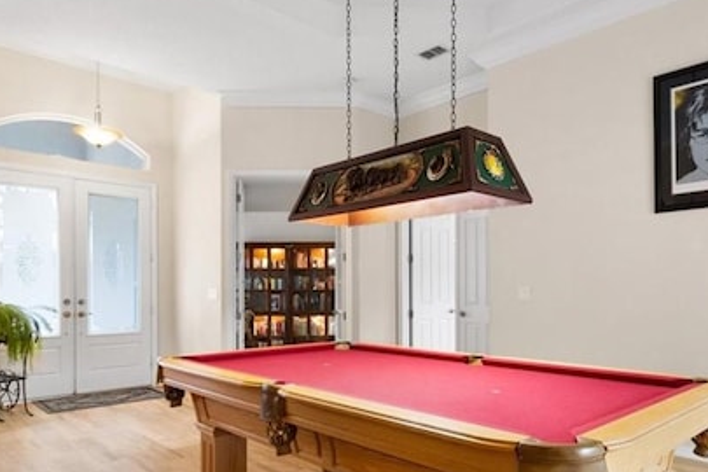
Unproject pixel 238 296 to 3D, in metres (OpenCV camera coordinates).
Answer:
(-1.20, 0.66, 5.71)

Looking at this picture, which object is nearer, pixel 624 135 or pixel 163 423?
pixel 624 135

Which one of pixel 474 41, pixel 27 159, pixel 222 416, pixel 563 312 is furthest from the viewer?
pixel 27 159

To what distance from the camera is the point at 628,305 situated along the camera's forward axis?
3437mm

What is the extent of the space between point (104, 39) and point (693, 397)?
482cm

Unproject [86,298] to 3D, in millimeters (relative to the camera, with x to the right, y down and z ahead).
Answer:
(-2870, 708, 6019)

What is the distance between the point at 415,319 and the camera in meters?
5.74

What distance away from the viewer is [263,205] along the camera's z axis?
8357 millimetres

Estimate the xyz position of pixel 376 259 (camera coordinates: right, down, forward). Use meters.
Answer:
(0.27, 0.27, 5.74)

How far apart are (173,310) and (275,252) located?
1.98 meters

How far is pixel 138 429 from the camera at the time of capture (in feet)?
14.3

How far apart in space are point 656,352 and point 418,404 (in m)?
2.39

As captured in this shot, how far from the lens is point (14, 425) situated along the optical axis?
4.57 meters

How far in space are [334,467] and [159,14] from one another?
12.1 feet

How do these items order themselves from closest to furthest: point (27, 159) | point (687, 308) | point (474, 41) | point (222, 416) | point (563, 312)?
point (222, 416), point (687, 308), point (563, 312), point (474, 41), point (27, 159)

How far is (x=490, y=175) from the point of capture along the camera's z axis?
2.26m

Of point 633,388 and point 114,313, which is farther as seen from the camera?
point 114,313

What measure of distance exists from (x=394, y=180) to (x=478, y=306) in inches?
114

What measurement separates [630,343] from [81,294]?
5.47m

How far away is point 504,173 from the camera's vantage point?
2.34 meters

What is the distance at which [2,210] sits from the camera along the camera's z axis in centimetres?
562

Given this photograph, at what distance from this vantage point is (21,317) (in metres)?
5.05

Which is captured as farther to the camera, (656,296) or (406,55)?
(406,55)
